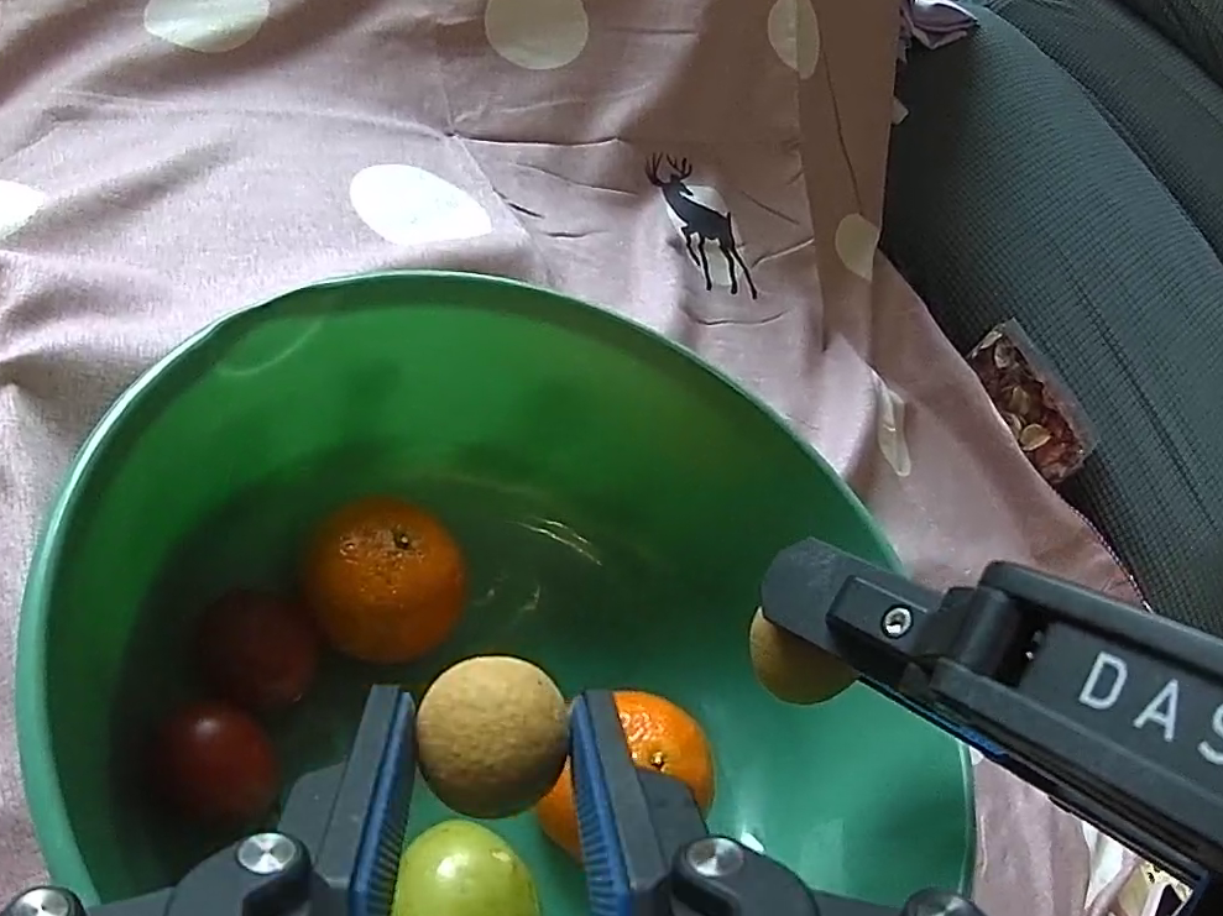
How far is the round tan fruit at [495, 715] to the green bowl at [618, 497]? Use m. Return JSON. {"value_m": 0.132}
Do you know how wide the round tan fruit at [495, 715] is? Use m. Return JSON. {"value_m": 0.023}
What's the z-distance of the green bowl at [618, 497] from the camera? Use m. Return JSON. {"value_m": 0.231}
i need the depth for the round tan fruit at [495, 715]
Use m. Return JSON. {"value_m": 0.110}
